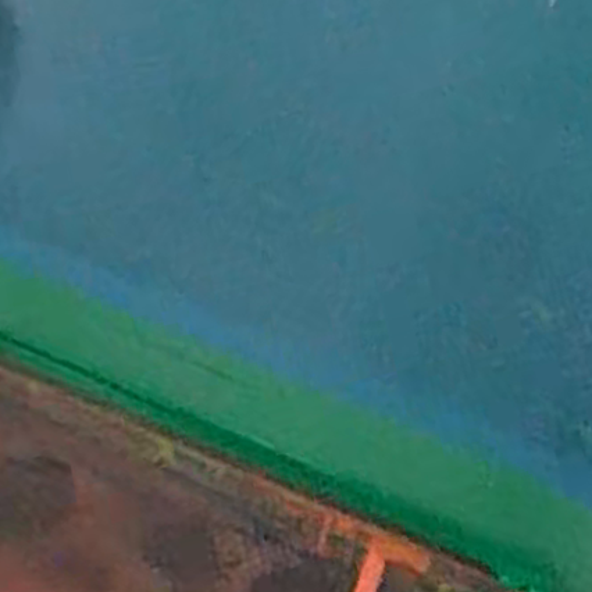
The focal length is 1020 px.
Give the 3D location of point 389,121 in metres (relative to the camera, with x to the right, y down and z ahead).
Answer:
(0.051, -0.094, 0.545)

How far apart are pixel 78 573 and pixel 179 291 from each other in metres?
0.141

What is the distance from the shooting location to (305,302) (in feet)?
1.689

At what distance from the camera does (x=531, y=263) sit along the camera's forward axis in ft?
1.662

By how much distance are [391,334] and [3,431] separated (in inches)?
7.18

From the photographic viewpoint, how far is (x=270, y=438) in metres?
0.487

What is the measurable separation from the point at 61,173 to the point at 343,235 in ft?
0.485

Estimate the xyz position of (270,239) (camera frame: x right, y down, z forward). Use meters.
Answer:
(-0.013, -0.029, 0.533)

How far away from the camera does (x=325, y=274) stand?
0.520m

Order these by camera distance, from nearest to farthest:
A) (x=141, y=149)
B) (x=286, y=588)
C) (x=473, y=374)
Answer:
1. (x=286, y=588)
2. (x=473, y=374)
3. (x=141, y=149)

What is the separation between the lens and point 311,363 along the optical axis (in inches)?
19.79

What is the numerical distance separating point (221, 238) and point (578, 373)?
0.634 feet

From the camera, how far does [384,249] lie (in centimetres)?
52.2

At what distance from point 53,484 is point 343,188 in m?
0.202

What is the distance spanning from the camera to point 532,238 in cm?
50.9

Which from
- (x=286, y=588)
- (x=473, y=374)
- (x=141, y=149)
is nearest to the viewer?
(x=286, y=588)

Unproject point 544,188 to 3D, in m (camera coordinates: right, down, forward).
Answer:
(0.128, -0.056, 0.515)

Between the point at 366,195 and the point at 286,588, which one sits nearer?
the point at 286,588

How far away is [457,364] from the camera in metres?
0.498

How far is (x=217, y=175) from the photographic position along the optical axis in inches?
21.44

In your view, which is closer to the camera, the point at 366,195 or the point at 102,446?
the point at 102,446

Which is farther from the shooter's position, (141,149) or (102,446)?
(141,149)

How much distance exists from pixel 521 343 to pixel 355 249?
9.8 centimetres
